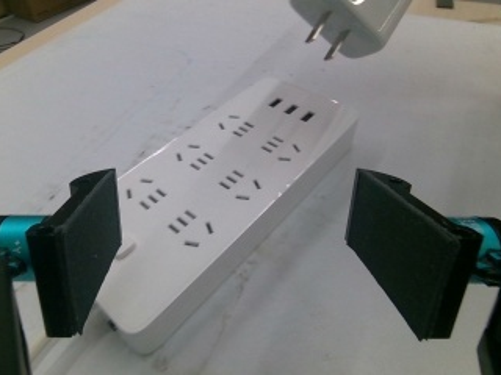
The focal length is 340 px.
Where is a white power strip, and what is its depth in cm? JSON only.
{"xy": [209, 194], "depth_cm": 20.2}
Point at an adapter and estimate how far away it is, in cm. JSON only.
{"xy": [373, 19], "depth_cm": 16.2}
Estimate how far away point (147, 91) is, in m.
0.339
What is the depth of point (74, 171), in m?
0.267
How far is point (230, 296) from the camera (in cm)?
18.9
